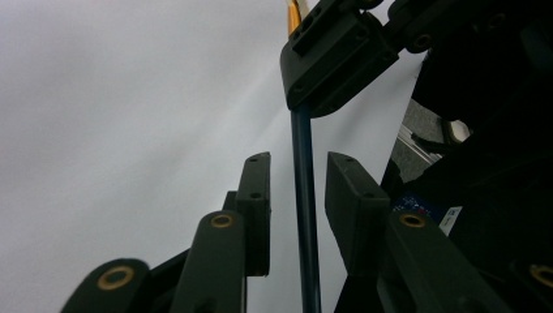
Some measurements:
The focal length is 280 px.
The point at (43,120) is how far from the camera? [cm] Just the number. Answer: 13.5
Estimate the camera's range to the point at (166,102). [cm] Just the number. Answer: 16.5
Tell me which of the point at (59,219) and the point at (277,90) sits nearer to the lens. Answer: point at (59,219)
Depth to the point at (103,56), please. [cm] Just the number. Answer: 16.1
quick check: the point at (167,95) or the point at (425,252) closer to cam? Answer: point at (425,252)
